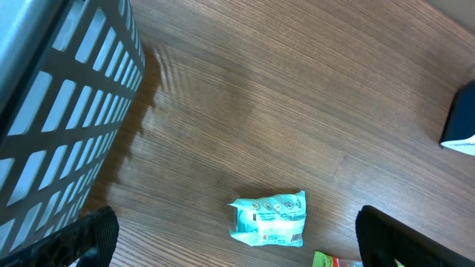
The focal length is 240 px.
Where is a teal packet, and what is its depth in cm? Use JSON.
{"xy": [269, 223], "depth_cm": 31.1}
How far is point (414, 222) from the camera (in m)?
0.40
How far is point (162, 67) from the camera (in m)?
0.32
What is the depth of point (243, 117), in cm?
34.3
